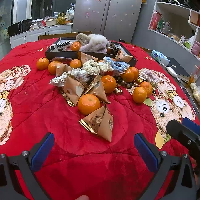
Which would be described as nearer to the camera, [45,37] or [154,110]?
[154,110]

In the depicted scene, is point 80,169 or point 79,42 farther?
point 79,42

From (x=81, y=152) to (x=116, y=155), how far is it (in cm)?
5.5

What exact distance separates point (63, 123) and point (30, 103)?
0.090 meters

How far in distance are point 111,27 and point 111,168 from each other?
1.477m

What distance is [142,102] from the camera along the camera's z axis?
199 mm

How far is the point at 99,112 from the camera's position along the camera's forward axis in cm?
12.7

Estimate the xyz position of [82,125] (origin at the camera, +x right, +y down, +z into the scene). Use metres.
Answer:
(-0.028, 0.042, 0.148)

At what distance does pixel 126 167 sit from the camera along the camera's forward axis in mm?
114

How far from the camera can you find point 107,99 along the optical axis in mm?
201

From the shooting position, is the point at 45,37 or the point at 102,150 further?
the point at 45,37

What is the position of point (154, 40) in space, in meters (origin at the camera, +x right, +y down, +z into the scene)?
(0.683, -0.751, 0.853)

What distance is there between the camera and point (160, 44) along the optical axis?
781mm

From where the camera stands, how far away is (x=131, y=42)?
1.301 m

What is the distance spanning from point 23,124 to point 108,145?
15.3 cm

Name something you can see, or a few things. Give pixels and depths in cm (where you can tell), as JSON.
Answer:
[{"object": "mandarin", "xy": [88, 104], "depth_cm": 15.1}, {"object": "bead bracelet", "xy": [124, 82]}, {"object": "red plush blanket", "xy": [66, 123], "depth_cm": 14.6}]

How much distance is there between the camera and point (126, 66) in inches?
8.70

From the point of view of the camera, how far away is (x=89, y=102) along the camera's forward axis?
0.505 feet
